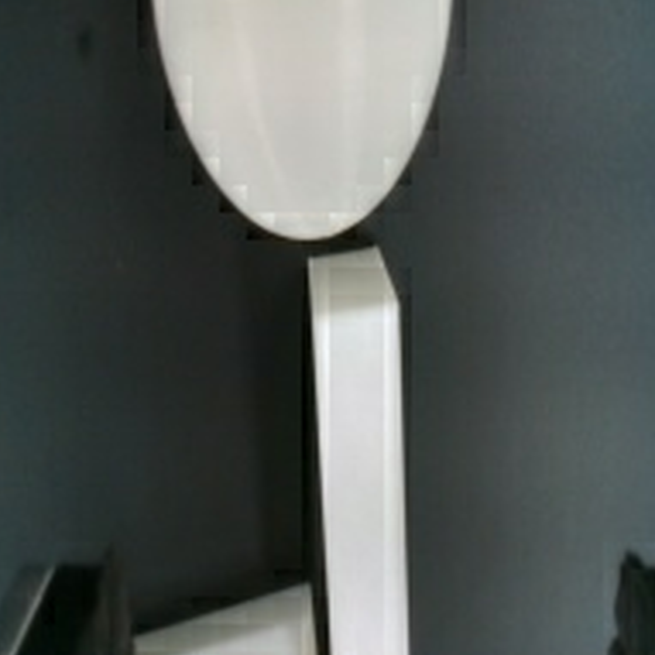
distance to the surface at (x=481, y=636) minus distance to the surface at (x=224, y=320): 2.8 centimeters
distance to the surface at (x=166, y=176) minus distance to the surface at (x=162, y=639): -2.3 centimeters
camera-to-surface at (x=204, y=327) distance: 15.6 centimeters
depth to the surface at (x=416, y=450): 16.9 centimeters
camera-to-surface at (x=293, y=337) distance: 15.9 centimeters
